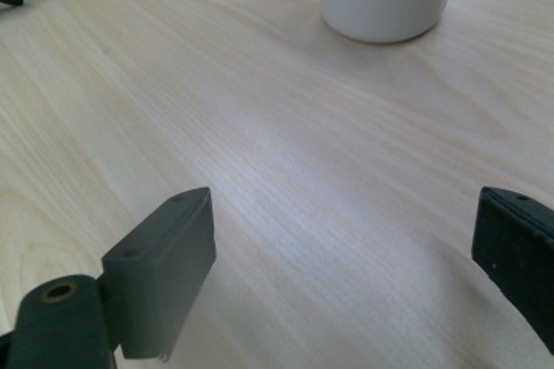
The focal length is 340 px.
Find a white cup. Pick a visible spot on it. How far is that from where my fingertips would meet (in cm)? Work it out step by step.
Where the fingertips would meet: at (339, 203), depth: about 11.2 cm
White cup: at (371, 20), depth: about 16.6 cm
Forward = object depth - fingertip depth = 16.6 - 11.2 = 5.4 cm
Right of the fingertips: about 2.0 cm
Down from the fingertips: about -8.8 cm
Total distance = sqrt(forward^2 + right^2 + down^2) = sqrt(5.4^2 + 2.0^2 + (-8.8)^2) = 10.5 cm
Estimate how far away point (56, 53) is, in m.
0.209
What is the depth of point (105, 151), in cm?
15.7
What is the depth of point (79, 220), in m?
0.138
